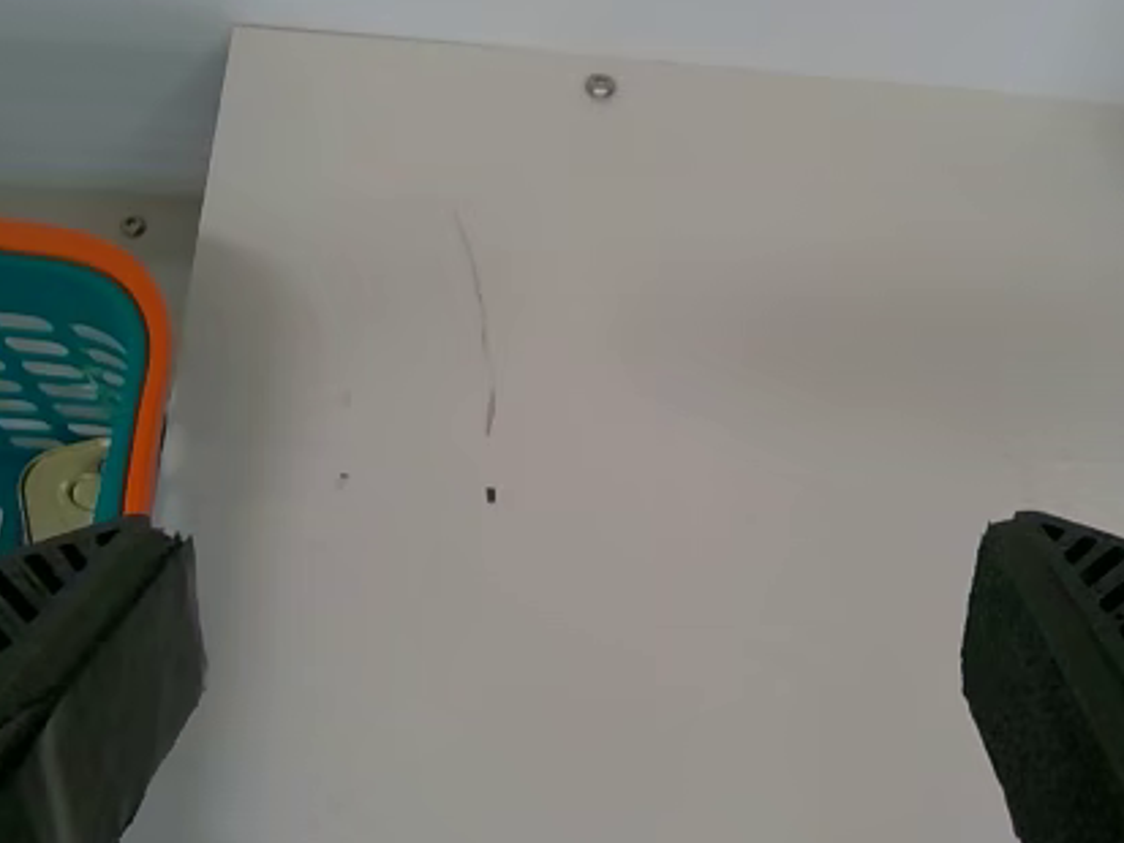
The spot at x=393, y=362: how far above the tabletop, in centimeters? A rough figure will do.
0
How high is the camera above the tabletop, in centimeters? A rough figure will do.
41
